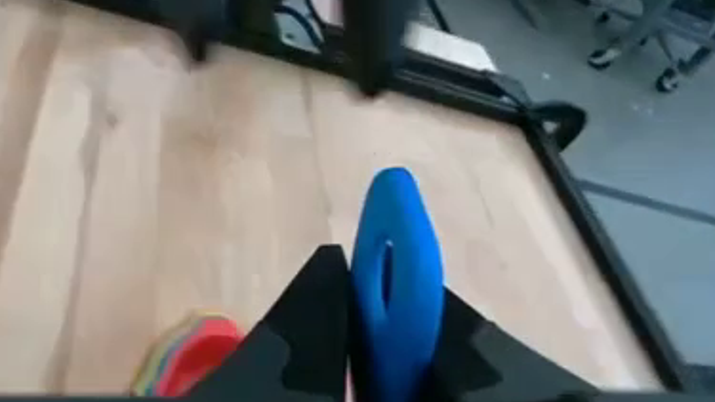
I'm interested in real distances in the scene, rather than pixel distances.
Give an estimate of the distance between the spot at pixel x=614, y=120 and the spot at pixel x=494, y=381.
About 333.4 cm.
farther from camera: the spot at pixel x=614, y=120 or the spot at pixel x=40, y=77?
The spot at pixel x=614, y=120.
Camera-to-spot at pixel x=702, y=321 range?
About 228.4 cm.
